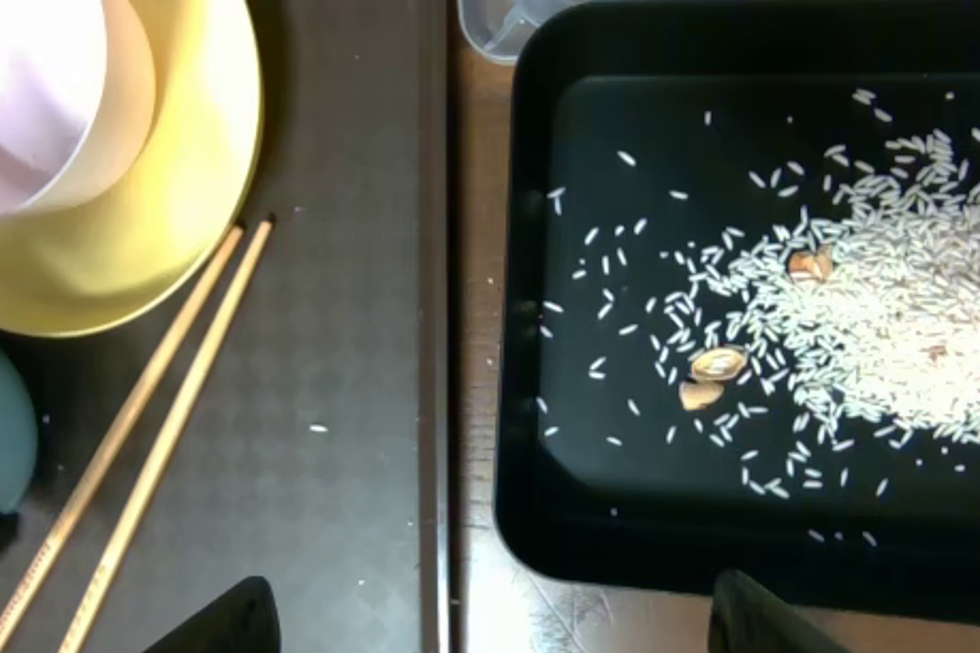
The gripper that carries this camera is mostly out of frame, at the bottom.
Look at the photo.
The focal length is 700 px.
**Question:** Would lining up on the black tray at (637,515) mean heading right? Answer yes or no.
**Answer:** yes

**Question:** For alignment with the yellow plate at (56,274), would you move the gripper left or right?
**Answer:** left

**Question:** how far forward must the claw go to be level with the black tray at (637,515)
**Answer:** 5.9 inches

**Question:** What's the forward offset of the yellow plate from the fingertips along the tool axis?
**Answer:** 8.4 inches

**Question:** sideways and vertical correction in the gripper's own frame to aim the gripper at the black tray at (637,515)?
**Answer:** 2.3 inches to the right and 3.4 inches down

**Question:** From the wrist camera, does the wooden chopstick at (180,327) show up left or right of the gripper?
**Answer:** left

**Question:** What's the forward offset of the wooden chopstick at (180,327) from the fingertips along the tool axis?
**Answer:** 7.9 inches

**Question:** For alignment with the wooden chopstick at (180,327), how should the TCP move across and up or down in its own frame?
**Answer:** 5.0 inches to the left and 1.1 inches down

